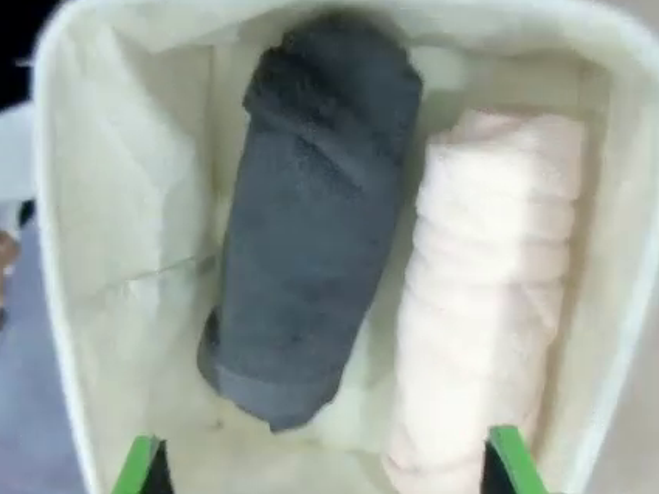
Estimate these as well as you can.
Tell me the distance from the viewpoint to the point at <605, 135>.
26.5 centimeters.
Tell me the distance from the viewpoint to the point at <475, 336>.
24.2 centimeters.
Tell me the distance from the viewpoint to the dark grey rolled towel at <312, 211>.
24.1 centimeters.
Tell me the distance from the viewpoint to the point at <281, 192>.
24.2 centimeters.
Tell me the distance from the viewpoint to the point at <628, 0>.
24.1 centimeters.
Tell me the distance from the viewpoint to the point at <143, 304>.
27.8 centimeters.
